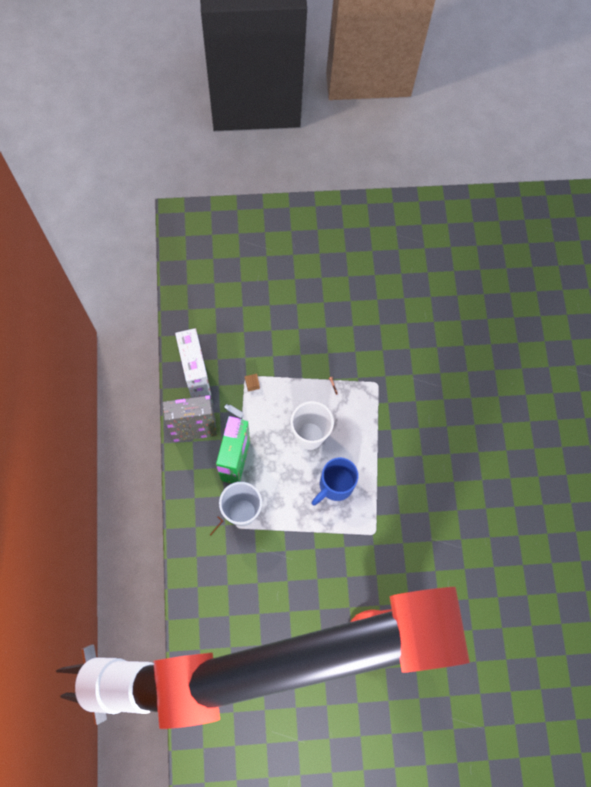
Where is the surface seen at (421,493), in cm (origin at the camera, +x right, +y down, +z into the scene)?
(24.8, 19.8, 168.3)

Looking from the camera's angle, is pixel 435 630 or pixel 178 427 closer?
pixel 435 630

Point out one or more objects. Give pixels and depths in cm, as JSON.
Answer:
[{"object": "cup", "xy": [240, 503], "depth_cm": 166.0}, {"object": "mug", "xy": [337, 480], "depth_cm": 167.9}]

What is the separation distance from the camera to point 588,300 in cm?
181.6

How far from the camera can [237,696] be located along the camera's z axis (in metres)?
1.058

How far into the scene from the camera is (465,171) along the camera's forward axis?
2.805 metres

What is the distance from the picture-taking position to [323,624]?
1604mm

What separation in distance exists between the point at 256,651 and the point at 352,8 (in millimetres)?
2016

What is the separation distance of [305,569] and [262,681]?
1.968 ft

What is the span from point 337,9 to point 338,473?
1.504m

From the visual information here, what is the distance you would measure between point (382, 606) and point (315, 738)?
0.872 ft

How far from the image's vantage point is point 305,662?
1012mm

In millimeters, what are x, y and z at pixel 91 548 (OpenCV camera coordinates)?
(-556, 422, 2325)

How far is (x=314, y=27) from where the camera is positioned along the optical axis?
9.694ft

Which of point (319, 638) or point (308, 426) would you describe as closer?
point (319, 638)

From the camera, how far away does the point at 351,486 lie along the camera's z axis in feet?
5.502

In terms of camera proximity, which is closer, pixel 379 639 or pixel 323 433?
pixel 379 639

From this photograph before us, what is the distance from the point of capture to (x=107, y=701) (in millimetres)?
1157
